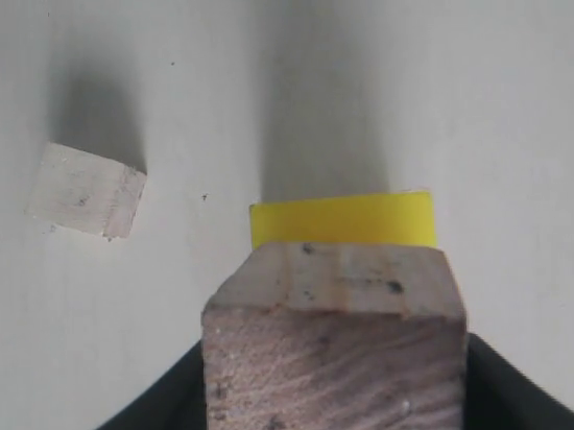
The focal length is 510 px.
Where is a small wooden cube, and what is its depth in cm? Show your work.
Location: (87, 192)
Edges: (75, 228), (97, 157)
Size in pixels = √((97 − 75)² + (228 − 157)²) = 74 px
True size ≈ 3.8 cm
Distance from the camera = focal length × true size ÷ size in pixels = 510 × 3.8 ÷ 74 = 26.2 cm
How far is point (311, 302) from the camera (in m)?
0.093
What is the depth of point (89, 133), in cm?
30.3
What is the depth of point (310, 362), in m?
0.094
